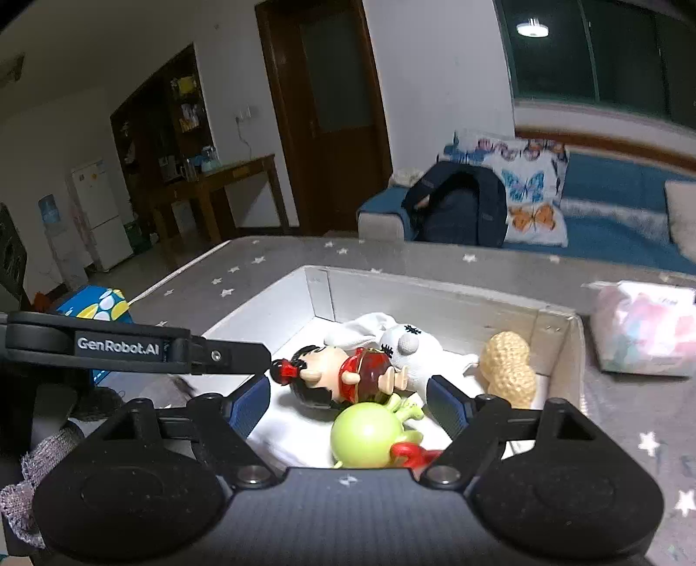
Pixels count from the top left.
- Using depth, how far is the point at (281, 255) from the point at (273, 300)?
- 1.0 ft
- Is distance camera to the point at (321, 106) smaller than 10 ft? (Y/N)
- Y
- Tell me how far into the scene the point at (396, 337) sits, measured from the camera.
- 0.8 ft
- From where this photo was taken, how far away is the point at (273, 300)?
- 1.1 ft
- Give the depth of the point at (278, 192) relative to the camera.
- 8.2 ft
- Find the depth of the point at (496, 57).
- 4.2 ft
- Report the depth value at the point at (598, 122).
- 4.6 ft
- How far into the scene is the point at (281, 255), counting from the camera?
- 2.0 ft
